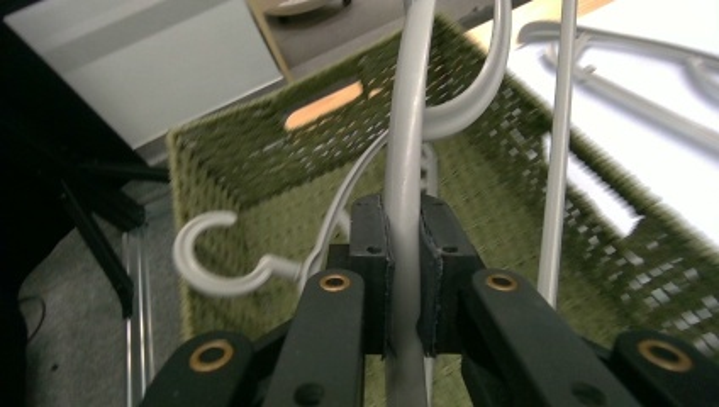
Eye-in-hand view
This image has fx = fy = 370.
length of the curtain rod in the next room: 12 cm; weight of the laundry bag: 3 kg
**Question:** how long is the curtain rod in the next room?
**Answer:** 12 cm

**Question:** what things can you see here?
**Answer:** there's a woven basket, some plastic-looking hangers, a black gripper and a white surface off to the right.

**Question:** What's the distance to the green woven basket at pixel (280,204) from the camera position?
**Answer:** 15.1 in

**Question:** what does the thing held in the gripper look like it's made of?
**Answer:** it looks like smooth plastic.

**Question:** Quick one: the spot at (168,226) nearer the lens than the spot at (641,111)? True or false?
**Answer:** False

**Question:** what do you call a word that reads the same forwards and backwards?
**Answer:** it's called a palindrome.

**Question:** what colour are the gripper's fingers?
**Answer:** black

